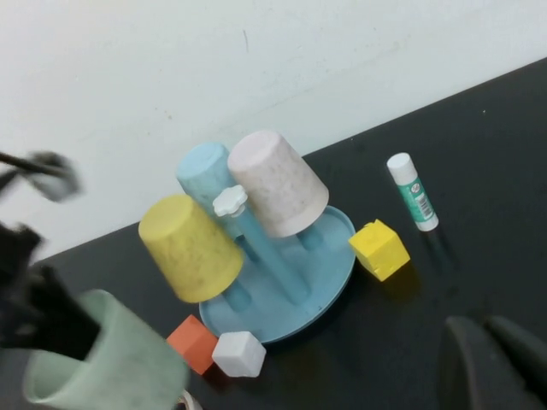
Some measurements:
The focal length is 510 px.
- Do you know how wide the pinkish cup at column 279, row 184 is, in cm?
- Something like 5.6 cm.
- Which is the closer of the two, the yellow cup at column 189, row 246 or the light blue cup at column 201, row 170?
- The nearer one is the yellow cup.
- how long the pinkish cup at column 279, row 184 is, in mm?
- Maybe 87 mm.
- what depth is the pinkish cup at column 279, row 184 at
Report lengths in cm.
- 39.7 cm, roughly.
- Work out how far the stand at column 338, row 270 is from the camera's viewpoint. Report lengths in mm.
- I'd estimate 423 mm.
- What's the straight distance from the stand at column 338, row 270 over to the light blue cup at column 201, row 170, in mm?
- Straight line: 140 mm.
